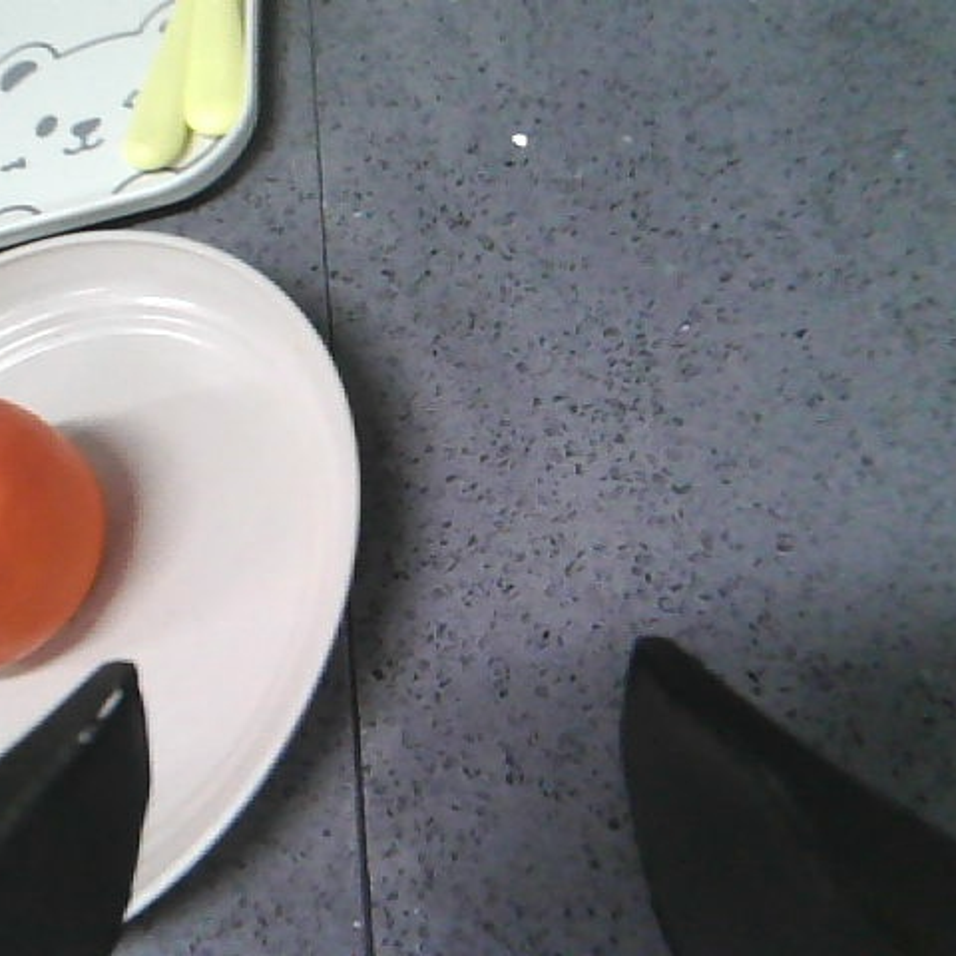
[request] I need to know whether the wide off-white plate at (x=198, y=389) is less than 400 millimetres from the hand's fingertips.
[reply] yep
